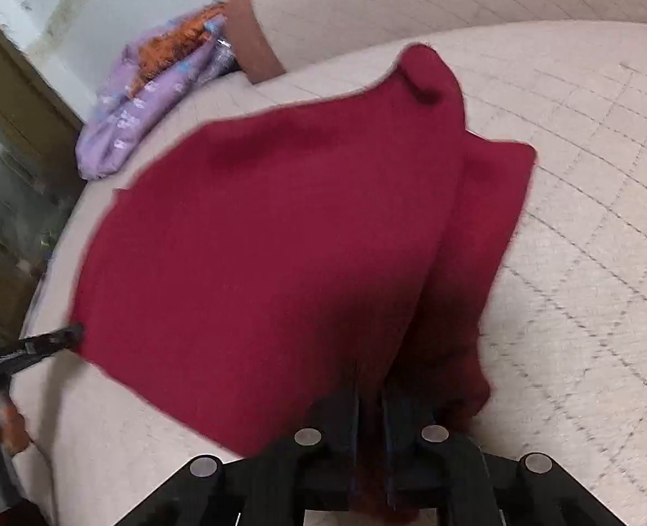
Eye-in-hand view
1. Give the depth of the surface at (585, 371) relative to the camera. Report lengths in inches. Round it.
4 inches
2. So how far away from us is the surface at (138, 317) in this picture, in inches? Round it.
9 inches
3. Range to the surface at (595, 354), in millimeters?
97 millimeters
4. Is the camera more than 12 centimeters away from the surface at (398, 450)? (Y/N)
N
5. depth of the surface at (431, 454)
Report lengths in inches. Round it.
3 inches
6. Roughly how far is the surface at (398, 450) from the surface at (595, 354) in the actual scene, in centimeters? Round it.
9 centimeters
